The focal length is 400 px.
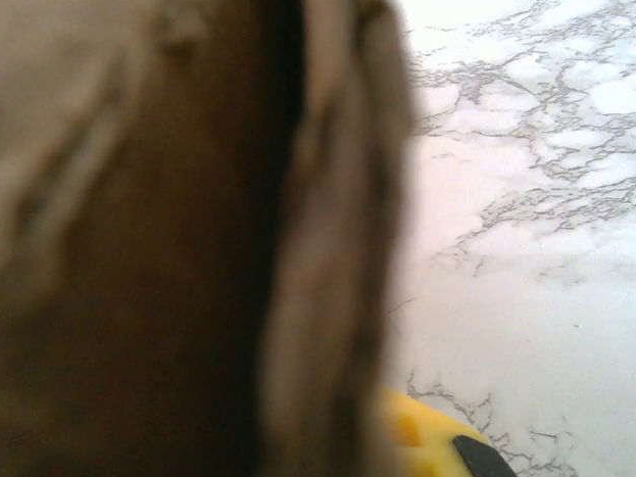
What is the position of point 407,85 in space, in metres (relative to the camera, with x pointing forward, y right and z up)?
(0.224, 0.050, 0.085)

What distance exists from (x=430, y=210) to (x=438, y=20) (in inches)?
5.33

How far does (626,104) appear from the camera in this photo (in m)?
0.190

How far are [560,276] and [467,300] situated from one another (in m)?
0.038

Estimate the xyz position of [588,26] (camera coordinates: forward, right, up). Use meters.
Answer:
(0.218, 0.147, 0.116)

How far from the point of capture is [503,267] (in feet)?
0.544

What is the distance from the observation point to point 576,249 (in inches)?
6.42

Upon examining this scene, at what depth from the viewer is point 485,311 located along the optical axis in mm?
159

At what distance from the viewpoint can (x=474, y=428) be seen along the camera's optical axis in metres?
0.141

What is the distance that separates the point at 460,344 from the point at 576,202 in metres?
0.082

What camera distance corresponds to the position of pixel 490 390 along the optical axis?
5.72 inches

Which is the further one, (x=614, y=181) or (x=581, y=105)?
(x=581, y=105)

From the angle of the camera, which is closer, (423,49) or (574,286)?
(574,286)

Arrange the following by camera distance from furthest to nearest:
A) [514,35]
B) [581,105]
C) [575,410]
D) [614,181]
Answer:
[514,35] > [581,105] > [614,181] > [575,410]

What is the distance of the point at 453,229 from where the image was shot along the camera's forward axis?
7.01 inches

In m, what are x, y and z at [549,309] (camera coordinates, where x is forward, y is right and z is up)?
(0.154, 0.089, -0.028)

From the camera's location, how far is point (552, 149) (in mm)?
187

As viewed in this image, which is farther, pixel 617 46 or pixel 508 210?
pixel 617 46

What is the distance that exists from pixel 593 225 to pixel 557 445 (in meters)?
0.089

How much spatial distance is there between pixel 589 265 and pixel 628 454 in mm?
67

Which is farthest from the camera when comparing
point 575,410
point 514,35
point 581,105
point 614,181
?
point 514,35

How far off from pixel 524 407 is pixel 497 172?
102 mm

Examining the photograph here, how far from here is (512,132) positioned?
19.5 centimetres
